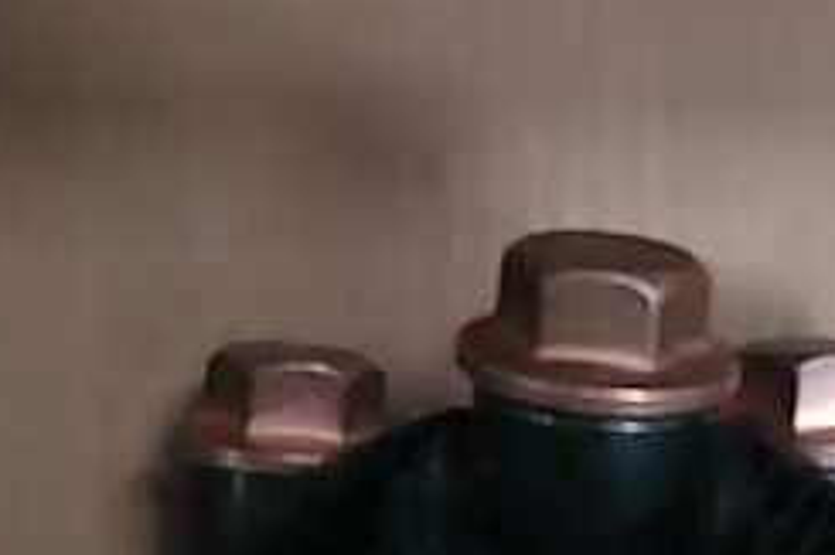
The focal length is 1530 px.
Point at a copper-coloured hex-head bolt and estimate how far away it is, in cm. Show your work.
Position in the image: (598, 325)
Opposite edges: (596, 233), (596, 413)
Apparent size = 413 - 233 = 180 px
Actual size ≈ 1.4 cm
Depth = focal length × actual size / apparent size = 1530 × 1.4 / 180 = 11.9 cm
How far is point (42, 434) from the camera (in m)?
0.137
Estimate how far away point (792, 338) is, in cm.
13.6
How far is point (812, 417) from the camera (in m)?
0.125
